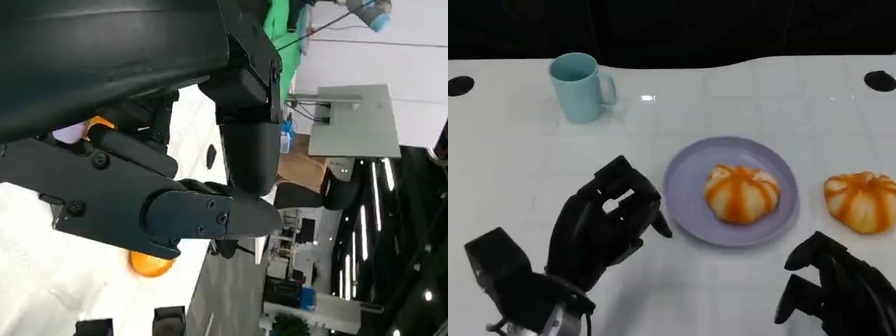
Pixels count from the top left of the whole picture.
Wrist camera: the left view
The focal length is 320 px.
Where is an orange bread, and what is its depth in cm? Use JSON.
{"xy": [151, 264], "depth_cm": 41.1}
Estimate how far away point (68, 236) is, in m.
0.303
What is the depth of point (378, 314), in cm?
505.8
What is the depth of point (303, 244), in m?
5.825
